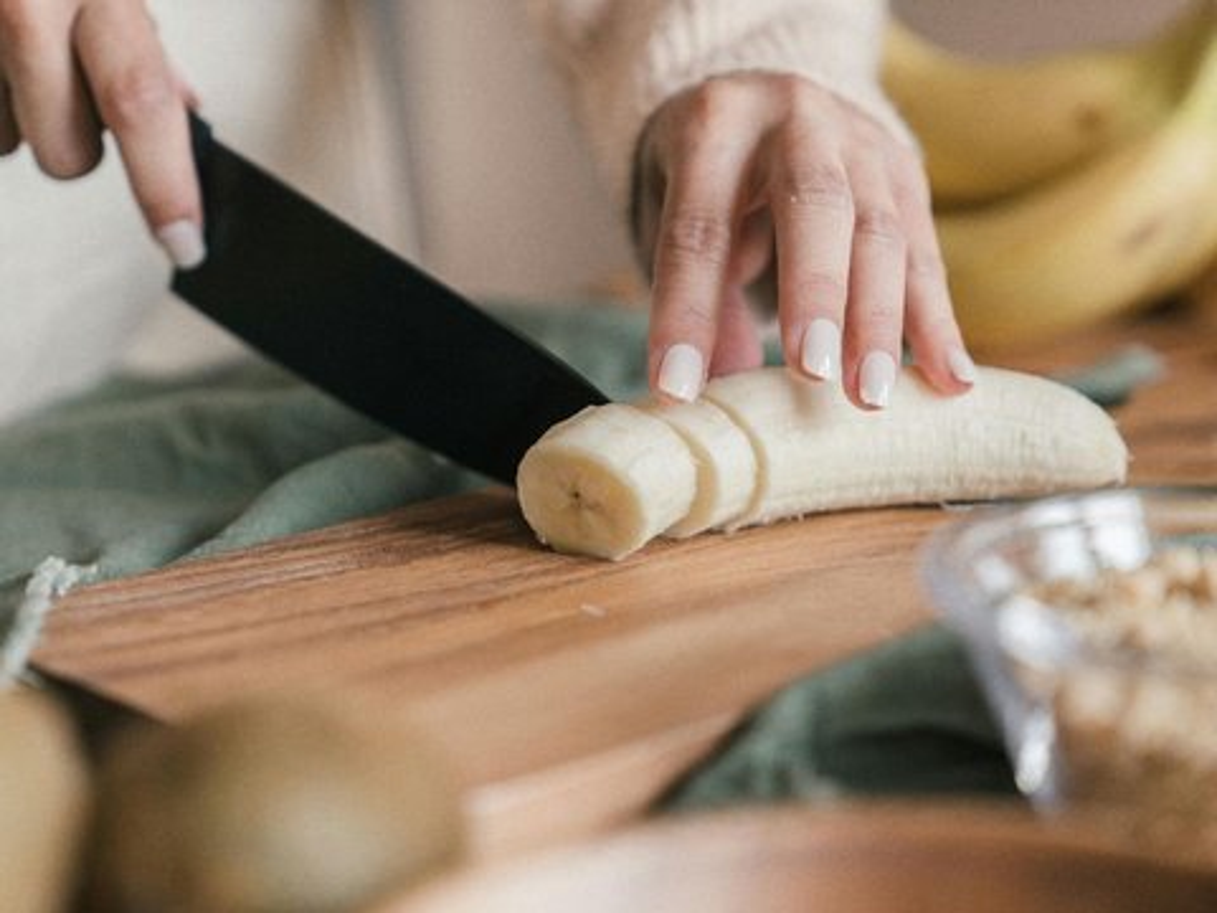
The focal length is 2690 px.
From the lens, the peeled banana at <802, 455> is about 24.2 inches away.
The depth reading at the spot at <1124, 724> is 17.5 inches.
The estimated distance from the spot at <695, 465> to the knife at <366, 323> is 3.9 inches.
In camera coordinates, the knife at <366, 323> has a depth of 25.7 inches.
